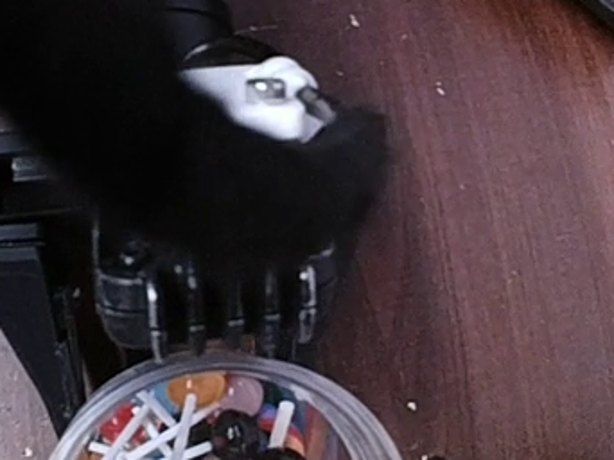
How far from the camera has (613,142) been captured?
0.893ft

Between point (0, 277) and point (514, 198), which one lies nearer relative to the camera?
point (0, 277)

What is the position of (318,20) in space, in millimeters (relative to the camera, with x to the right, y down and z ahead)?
(6, -89, 250)

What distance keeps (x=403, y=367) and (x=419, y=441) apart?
1.17 inches

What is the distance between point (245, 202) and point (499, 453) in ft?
0.651

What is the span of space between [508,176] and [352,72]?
0.265ft

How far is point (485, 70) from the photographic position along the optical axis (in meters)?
0.263

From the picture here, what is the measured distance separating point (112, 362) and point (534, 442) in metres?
0.170

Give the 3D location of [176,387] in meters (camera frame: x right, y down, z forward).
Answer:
(-0.024, 0.030, 0.112)

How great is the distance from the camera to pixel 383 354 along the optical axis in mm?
226

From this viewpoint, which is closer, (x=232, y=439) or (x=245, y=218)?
(x=245, y=218)

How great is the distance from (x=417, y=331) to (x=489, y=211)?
6.0cm

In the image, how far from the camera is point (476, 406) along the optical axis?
0.757 ft

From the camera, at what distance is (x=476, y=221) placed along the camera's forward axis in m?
0.246

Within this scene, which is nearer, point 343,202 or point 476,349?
point 343,202

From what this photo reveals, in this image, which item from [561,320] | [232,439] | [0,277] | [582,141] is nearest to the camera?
[232,439]

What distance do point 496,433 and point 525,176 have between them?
0.108 m

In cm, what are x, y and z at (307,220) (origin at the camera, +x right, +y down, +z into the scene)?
(0.0, -0.1, 8.1)

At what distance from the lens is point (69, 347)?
15.1 cm

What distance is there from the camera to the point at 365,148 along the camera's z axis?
0.082 meters

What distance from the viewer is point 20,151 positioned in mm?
138

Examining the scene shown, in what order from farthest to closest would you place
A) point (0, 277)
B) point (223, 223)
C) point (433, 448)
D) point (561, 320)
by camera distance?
point (561, 320) > point (433, 448) > point (0, 277) > point (223, 223)

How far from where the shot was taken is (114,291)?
7.9 centimetres
